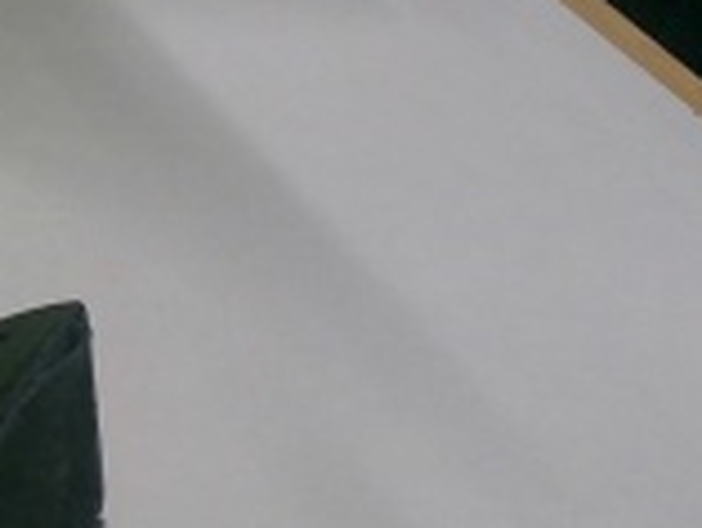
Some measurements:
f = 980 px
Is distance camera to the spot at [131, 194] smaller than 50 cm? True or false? True.
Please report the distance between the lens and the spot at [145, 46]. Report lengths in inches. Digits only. 12.2
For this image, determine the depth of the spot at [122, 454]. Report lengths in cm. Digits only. 19.9
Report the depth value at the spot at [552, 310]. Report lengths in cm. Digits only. 29.3
